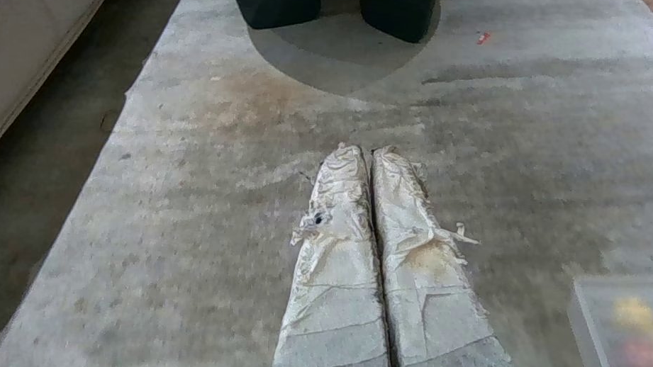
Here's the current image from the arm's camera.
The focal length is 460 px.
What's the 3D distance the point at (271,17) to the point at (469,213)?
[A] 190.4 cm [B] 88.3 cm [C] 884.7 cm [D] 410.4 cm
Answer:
B
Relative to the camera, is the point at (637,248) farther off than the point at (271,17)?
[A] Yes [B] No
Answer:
B
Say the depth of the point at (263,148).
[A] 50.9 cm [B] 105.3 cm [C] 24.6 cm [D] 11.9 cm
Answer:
B
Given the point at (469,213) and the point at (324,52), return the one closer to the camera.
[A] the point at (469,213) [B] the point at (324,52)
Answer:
A
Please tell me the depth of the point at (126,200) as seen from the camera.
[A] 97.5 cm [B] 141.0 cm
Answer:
A
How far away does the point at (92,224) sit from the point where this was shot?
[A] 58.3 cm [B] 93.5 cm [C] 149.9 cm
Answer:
B
